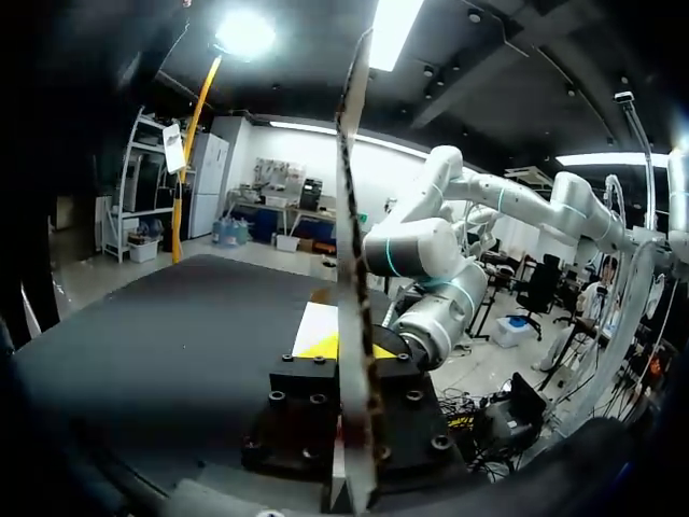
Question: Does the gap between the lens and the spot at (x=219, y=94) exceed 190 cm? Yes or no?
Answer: Yes

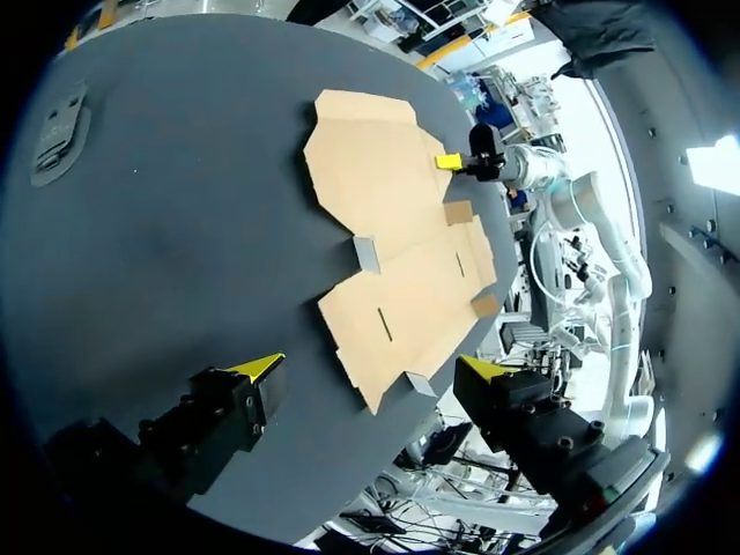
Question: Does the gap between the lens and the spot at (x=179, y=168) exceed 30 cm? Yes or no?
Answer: No

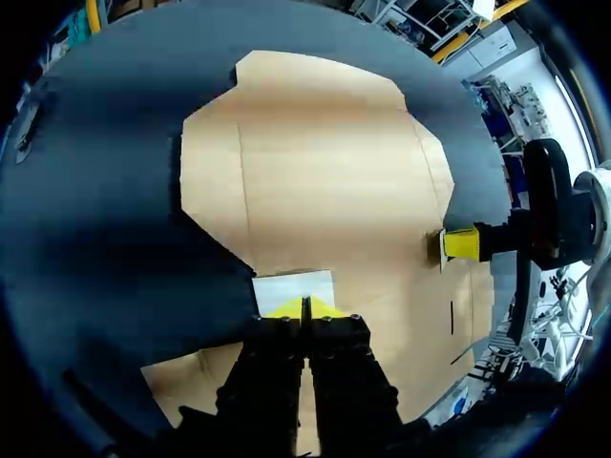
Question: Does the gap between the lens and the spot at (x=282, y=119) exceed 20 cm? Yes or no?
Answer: No

